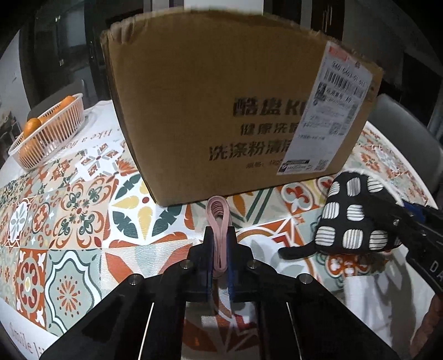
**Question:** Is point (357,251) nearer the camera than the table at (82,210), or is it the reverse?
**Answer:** point (357,251)

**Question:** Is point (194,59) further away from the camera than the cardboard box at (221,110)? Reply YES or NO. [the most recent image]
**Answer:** NO

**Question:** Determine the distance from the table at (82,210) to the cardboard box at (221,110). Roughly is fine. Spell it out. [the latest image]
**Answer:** seven inches

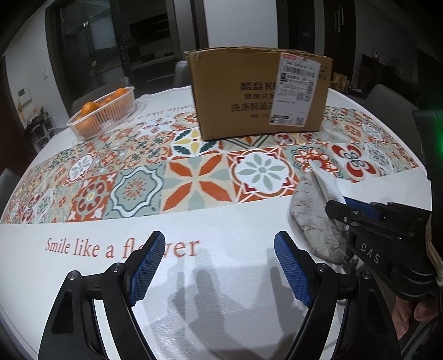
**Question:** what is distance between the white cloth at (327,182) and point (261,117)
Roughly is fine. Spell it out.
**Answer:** six inches

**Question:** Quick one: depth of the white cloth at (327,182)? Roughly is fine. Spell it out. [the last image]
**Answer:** six inches

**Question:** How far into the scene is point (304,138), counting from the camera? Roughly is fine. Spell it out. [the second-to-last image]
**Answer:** five inches

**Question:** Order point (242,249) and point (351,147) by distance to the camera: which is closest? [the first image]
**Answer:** point (242,249)

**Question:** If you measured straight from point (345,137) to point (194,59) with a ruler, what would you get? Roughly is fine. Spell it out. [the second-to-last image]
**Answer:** six inches

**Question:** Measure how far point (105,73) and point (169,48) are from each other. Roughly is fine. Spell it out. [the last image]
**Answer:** fifty-two inches

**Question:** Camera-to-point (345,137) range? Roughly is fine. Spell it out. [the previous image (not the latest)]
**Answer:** five inches

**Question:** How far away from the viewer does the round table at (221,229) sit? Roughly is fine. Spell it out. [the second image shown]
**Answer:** seven inches

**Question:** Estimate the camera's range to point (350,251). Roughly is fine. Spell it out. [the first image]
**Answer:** four inches

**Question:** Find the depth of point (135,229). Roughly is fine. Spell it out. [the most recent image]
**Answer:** seven inches

